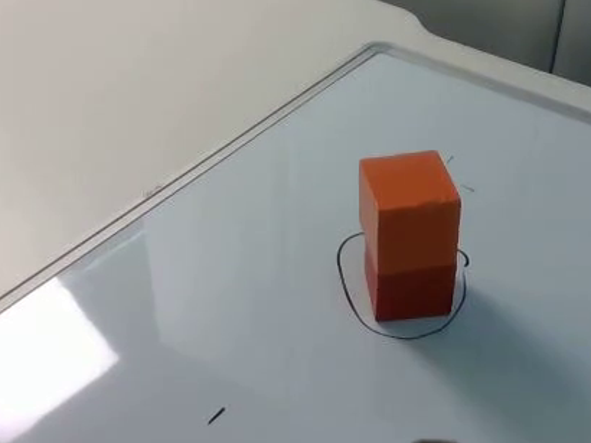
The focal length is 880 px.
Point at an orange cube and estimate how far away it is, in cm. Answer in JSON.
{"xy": [408, 195], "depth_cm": 49.8}
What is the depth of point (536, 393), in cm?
52.6
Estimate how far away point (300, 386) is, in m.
0.526
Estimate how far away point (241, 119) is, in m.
0.751
